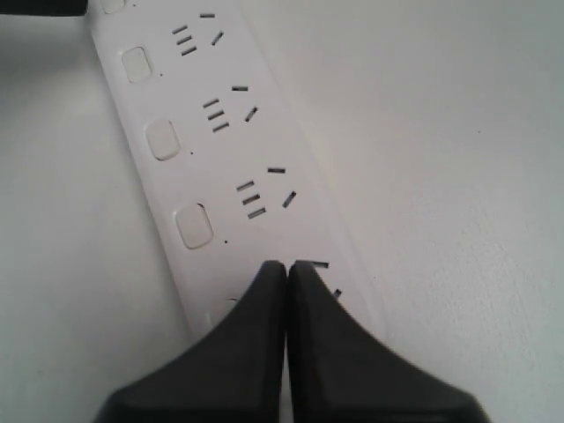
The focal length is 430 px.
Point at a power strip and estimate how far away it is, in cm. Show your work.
Position in the image: (235, 189)
Edge pixels: (148, 200), (308, 146)
Size in pixels = √((308 - 148)² + (200 - 146)²) = 169 px
Physical size ≈ 7.2 cm
Depth = focal length × physical size / size in pixels = 430 × 7.2 / 169 = 18.3 cm
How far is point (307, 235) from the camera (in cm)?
17.0
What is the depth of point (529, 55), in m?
0.205
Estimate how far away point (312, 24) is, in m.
0.227
